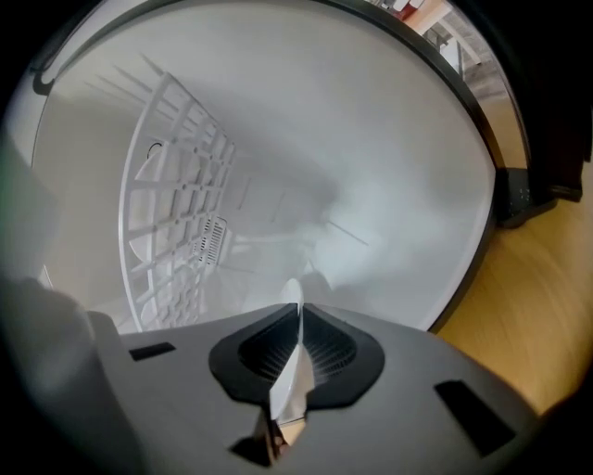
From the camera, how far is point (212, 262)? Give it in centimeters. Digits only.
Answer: 24.0
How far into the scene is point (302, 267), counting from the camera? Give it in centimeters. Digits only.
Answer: 25.1
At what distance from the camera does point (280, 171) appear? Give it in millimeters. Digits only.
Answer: 203
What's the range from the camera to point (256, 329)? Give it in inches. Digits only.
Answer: 2.6
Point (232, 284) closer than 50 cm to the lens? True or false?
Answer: true
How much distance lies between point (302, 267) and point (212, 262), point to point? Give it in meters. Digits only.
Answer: 0.170
